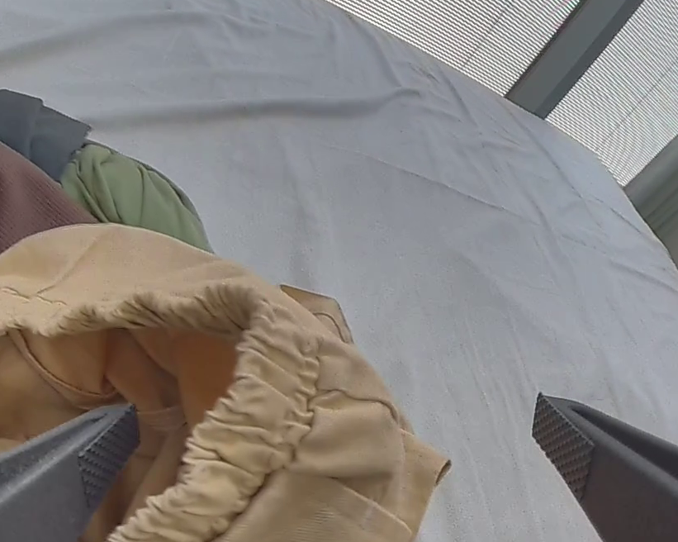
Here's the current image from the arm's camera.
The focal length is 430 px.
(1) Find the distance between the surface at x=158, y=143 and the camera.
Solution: 13.6in
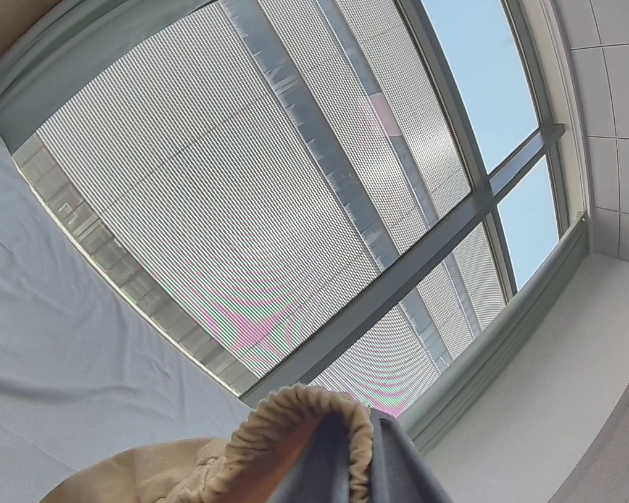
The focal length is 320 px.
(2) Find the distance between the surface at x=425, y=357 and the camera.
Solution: 68.8in
